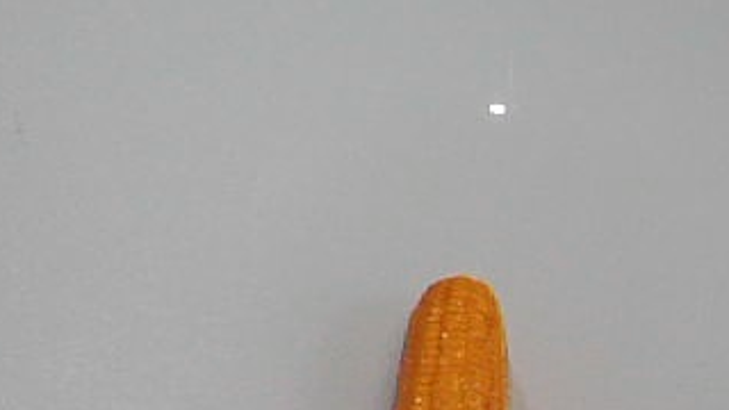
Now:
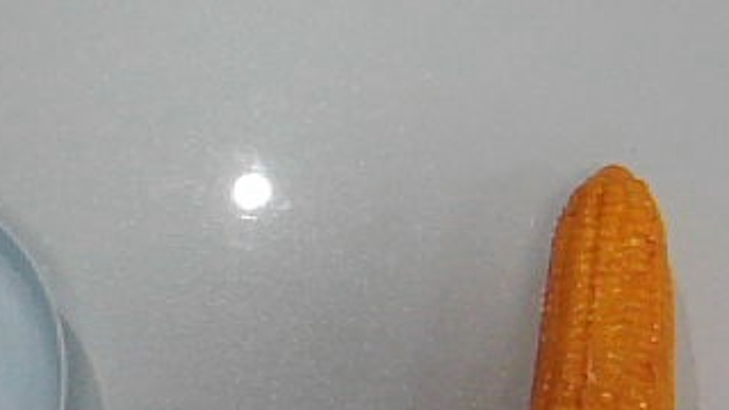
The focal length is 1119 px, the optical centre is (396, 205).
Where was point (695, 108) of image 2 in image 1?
[530, 250]
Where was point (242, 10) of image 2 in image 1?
[142, 174]
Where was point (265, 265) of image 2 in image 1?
[146, 363]
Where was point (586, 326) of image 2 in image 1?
[434, 375]
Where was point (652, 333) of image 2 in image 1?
[491, 382]
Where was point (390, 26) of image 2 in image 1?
[271, 188]
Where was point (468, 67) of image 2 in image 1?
[337, 218]
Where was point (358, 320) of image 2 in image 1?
[230, 406]
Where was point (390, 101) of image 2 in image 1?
[268, 241]
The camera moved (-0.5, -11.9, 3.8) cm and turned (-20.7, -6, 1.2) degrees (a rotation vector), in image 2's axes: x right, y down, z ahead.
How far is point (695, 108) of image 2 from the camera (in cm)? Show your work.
In image 1: (530, 250)
Lens distortion: small
Corrected for the turn = (530, 250) rotated by (20.7, 6, -1.2) degrees = (659, -175)
Shift in y = -175 − 108 = -283 px
Pixels from centre = -175 − 205 = -380 px
Depth = (focal length × move down − pixels from centre × move ahead) ÷ shift = (1119 × (-11.9) − (-380) × 3.8) ÷ (-283) = (-13316.1 − (-1444)) ÷ (-283) = -11872.1 ÷ (-283) = 42.0 cm
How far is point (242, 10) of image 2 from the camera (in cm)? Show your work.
In image 1: (142, 174)
Lens distortion: small
Corrected for the turn = (142, 174) rotated by (20.7, 6, -1.2) degrees = (244, -245)
Shift in y = -245 − 10 = -255 px
Pixels from centre = -245 − 205 = -450 px
Depth = (focal length × move down − pixels from centre × move ahead) ÷ shift = (1119 × (-11.9) − (-450) × 3.8) ÷ (-255) = (-13316.1 − (-1710)) ÷ (-255) = -11606.1 ÷ (-255) = 45.5 cm
